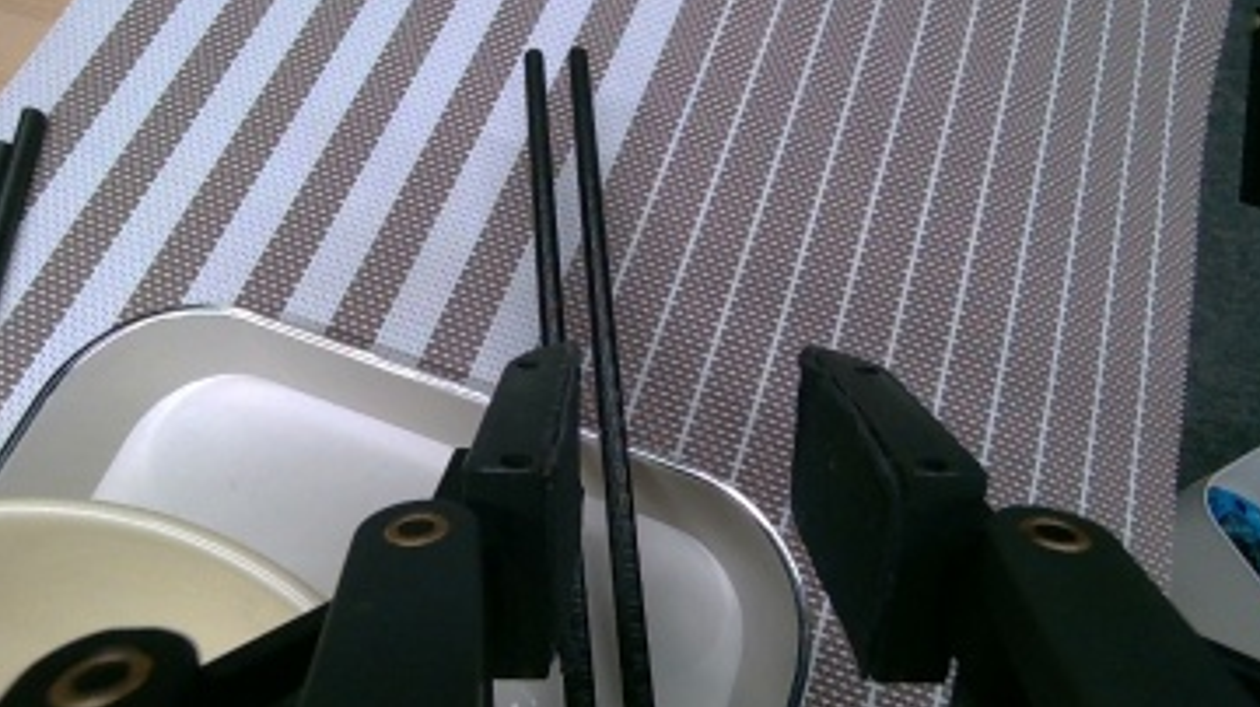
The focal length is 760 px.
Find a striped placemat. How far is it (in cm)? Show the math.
Pixel: (901, 134)
Edges: (33, 196), (1193, 274)
Size in pixels = sqrt((1193 - 33)^2 + (274 - 196)^2) = 1163 px
Real size ≈ 28.7 cm
Distance = focal length * real size / size in pixels = 760 * 28.7 / 1163 = 18.8 cm
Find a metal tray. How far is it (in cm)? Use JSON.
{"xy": [222, 421], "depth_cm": 16.1}
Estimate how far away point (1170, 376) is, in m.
0.18
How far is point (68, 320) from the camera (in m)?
0.17
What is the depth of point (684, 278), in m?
0.18
